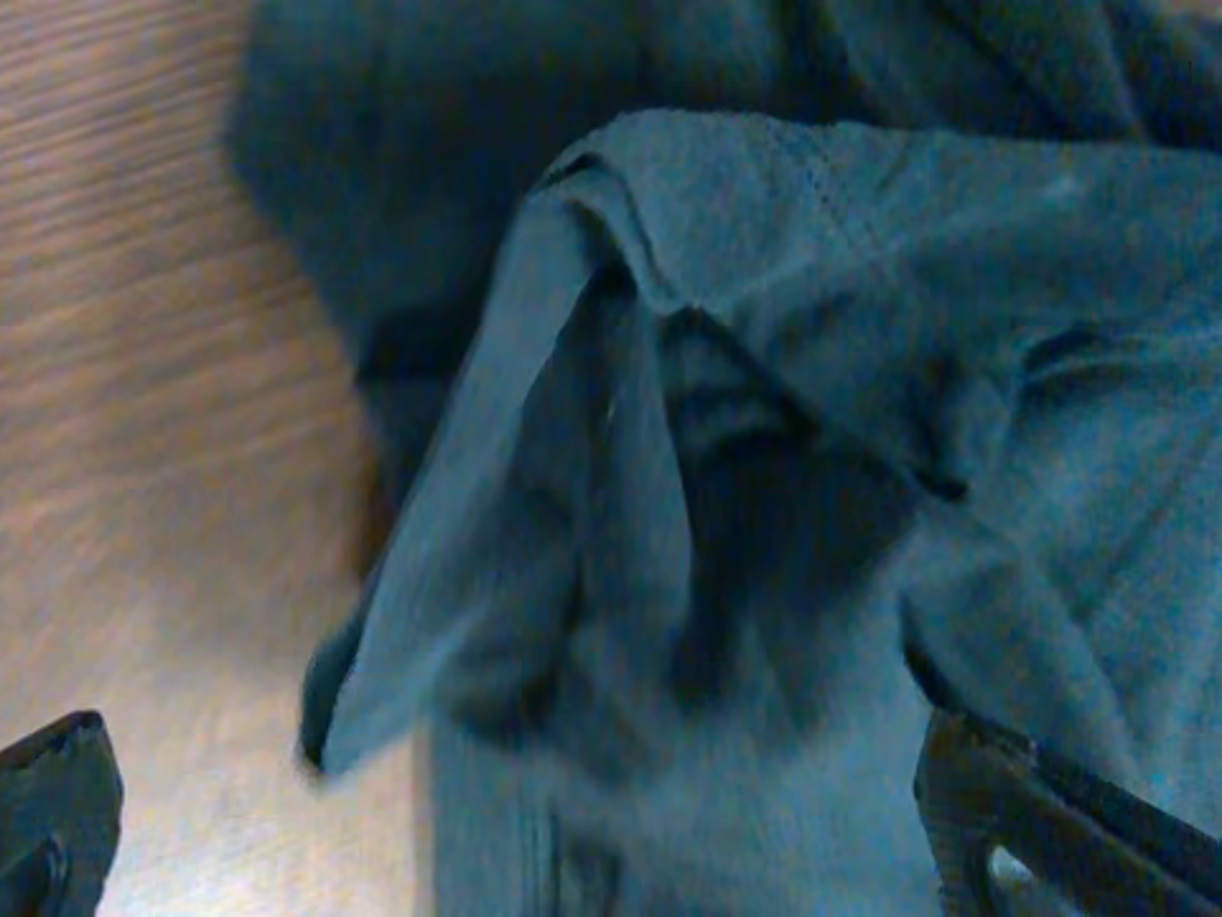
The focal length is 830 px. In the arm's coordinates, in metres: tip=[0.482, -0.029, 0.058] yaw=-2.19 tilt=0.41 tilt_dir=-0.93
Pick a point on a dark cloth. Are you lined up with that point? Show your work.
Dark cloth: pixel (983, 355)
Where the gripper would land: (481, 634)
Offset right in the image ≈ 0.083 m
Offset up in the image ≈ 0.049 m
Image right, in the arm's axes = (cos(yaw), sin(yaw)) = (cos(-2.19), sin(-2.19)) = (-0.580, -0.814)
Image up, in the arm's axes = (-sin(yaw), cos(yaw)) = (0.814, -0.580)
Move = offset right · image right + offset up · image up = 0.083 · (-0.580, -0.814) + 0.049 · (0.814, -0.580) = (-0.008, -0.096) m
New position = tip + move = (0.482, -0.029) + (-0.008, -0.096) = (0.474, -0.125) m
Length of the move = √((-0.008)² + (-0.096)²) = 0.096 m
Lined up (within 0.02 m)? 0.096 ≥ 0.02, so no
